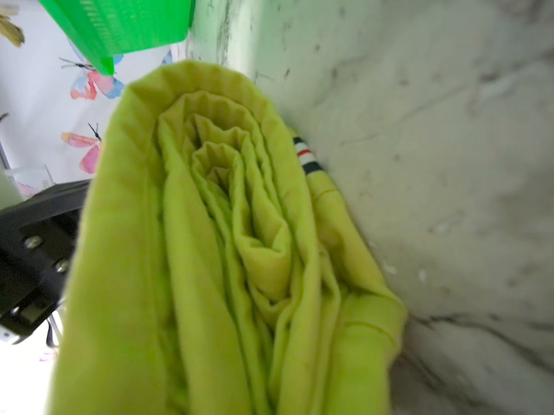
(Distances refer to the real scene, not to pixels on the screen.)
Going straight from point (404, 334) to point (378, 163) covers 1.8in.
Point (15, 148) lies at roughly 19.8in from the camera.
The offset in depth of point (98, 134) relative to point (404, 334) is 19.4in.
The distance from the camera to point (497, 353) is 1.8in.
